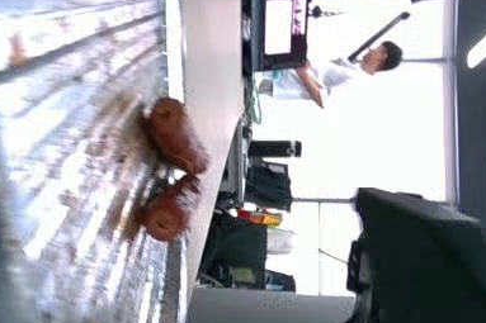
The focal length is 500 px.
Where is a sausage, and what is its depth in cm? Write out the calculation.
Pixel: (169, 212)
Endpoints: (161, 193), (188, 221)
Size in pixels = sqrt((188 - 161)^2 + (221 - 193)^2) = 39 px
True size ≈ 1.5 cm
Depth = focal length * true size / size in pixels = 500 * 1.5 / 39 = 19.2 cm
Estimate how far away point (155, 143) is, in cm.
20.3
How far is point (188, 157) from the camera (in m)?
0.206
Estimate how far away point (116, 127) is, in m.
0.155
